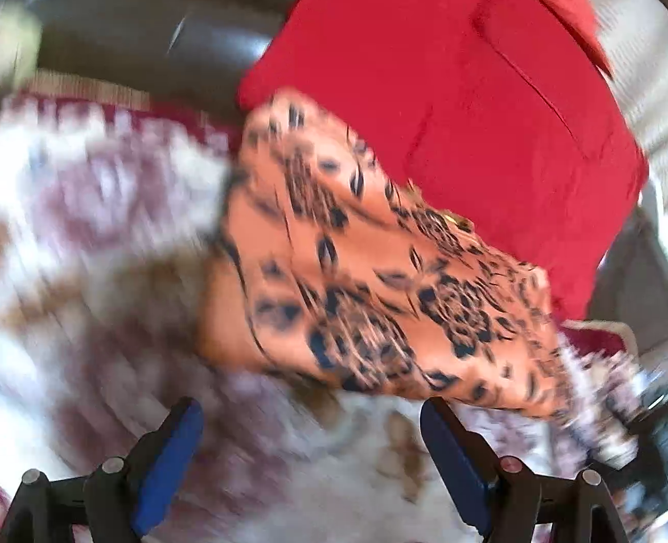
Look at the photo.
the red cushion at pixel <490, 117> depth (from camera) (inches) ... 16.0
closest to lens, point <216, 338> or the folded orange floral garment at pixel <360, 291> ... point <216, 338>
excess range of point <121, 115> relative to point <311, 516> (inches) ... 4.0
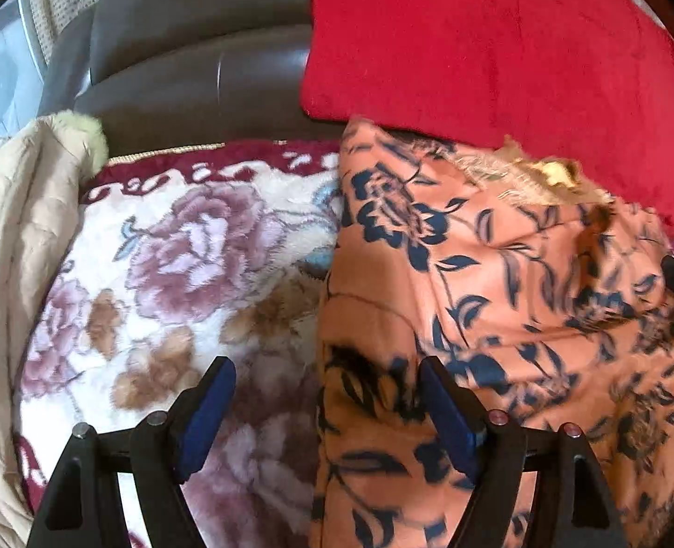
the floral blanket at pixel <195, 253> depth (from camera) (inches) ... 7.6
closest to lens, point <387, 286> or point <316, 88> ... point <387, 286>
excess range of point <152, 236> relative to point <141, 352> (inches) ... 2.4
